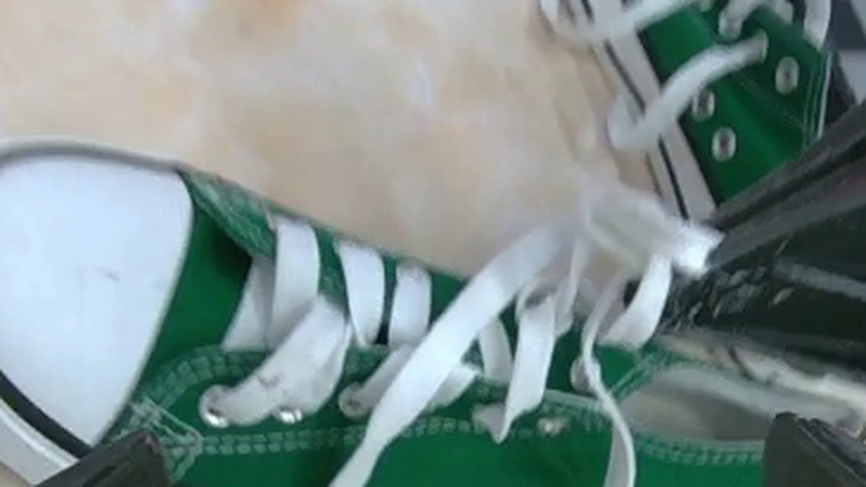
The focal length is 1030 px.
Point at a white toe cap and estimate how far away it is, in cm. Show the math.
Position in the image: (67, 224)
Endpoints: (14, 388), (91, 156)
Apparent span = sqrt((91 - 14)**2 + (388 - 156)**2) = 244 px
Real span ~ 5.8 cm
Distance = focal length * real span / apparent span = 1030 * 5.8 / 244 = 24.5 cm
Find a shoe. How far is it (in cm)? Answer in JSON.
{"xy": [402, 414], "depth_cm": 24.6}
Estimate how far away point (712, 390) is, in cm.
29.8
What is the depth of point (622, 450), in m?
0.268
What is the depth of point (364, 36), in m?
0.359
